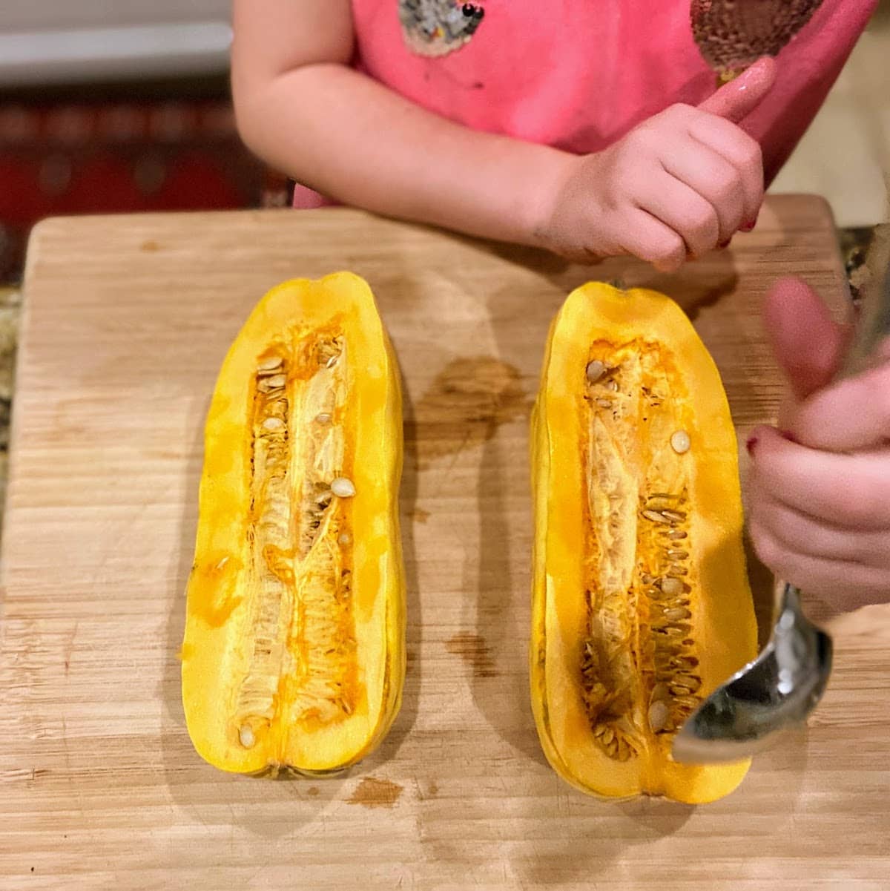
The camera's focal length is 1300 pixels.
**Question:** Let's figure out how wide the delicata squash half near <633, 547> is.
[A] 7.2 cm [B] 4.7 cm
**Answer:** A

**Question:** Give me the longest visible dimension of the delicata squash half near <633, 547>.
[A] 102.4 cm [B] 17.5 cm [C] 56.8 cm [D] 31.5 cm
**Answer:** B

